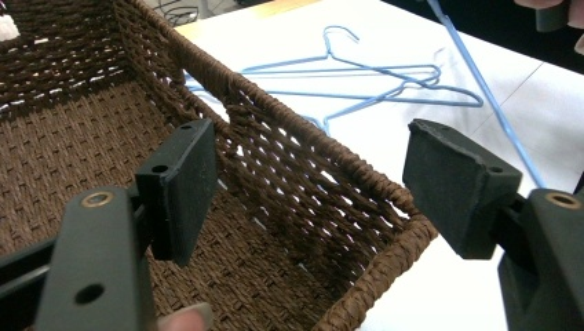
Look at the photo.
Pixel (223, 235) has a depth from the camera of 23.6 cm.
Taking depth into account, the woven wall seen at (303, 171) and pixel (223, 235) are 10.0 cm apart.
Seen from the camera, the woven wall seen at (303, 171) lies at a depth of 17.5 cm.
